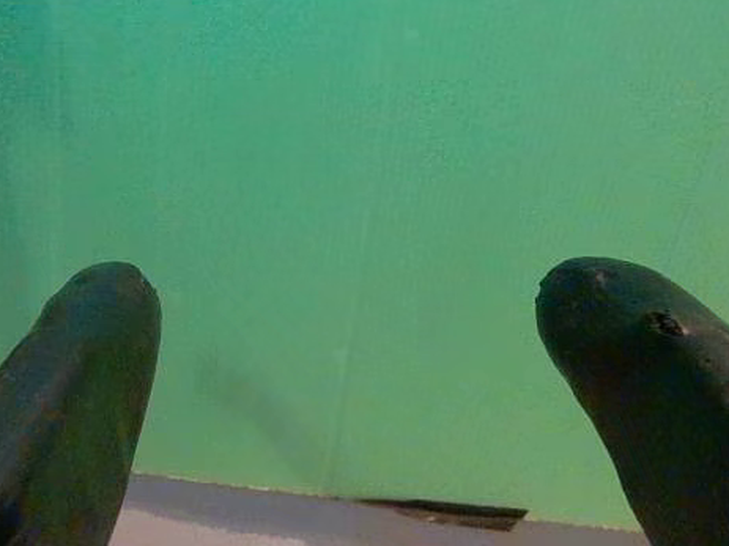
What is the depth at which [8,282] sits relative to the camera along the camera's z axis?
20.6 cm

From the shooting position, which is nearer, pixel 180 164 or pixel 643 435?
pixel 643 435

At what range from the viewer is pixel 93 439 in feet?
0.226

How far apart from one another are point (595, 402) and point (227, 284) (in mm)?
146

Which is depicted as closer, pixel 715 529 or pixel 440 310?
pixel 715 529

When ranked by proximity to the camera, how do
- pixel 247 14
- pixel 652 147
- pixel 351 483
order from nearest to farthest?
1. pixel 247 14
2. pixel 652 147
3. pixel 351 483

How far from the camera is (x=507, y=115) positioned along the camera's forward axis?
19.9 cm

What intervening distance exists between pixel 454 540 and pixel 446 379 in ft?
0.297

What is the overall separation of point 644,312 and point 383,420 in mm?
167

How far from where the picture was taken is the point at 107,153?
0.193 m

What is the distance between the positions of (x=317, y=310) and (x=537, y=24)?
0.373 ft

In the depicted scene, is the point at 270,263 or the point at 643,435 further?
the point at 270,263

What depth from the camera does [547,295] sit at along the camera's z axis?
3.94 inches

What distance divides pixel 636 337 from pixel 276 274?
14.6cm

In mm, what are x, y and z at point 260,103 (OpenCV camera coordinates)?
(-32, -52, 191)

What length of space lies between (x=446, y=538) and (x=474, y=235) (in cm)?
14.4

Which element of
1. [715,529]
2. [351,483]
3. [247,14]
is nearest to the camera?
[715,529]

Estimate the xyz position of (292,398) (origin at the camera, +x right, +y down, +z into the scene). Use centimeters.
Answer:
(-2.7, 4.6, 23.3)

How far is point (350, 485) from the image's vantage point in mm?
250

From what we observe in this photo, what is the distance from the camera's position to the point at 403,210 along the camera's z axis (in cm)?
20.8

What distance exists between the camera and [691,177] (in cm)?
21.1

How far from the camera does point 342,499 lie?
25.4cm

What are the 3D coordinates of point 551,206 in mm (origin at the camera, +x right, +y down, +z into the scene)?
(61, -22, 212)
